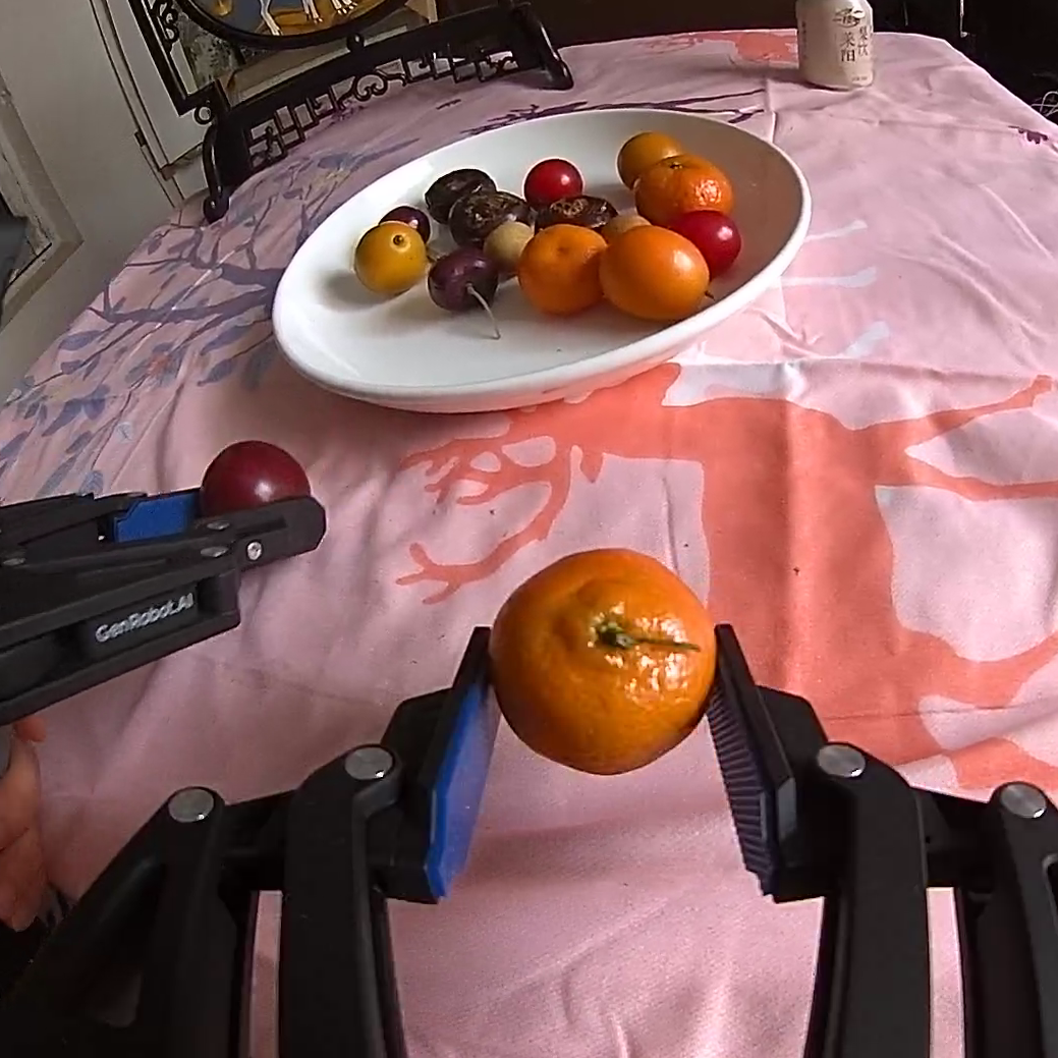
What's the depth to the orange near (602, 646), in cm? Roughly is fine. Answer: 9 cm.
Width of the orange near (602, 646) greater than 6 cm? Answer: No.
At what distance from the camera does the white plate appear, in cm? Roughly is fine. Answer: 26 cm.
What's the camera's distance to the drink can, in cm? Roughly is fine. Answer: 36 cm.
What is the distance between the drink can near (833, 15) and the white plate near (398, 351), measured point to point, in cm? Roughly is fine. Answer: 42 cm.
